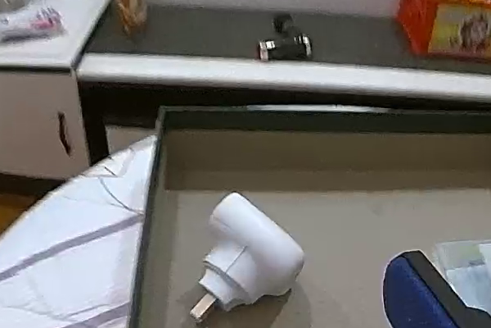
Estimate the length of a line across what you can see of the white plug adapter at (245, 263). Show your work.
Actual size ≈ 5.2 cm
Edges: (206, 255), (298, 275)
Size in the image = sqrt((298 - 206)^2 + (275 - 255)^2) = 94 px
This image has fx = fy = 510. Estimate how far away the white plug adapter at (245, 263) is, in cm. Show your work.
Depth = focal length * actual size / size in the image = 510 * 5.2 / 94 = 28.2 cm
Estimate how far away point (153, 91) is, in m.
1.104
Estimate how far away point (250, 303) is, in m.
0.269
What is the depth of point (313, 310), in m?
0.274
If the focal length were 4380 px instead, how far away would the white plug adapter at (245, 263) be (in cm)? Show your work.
Depth = focal length * actual size / size in the image = 4380 * 5.2 / 94 = 242.3 cm
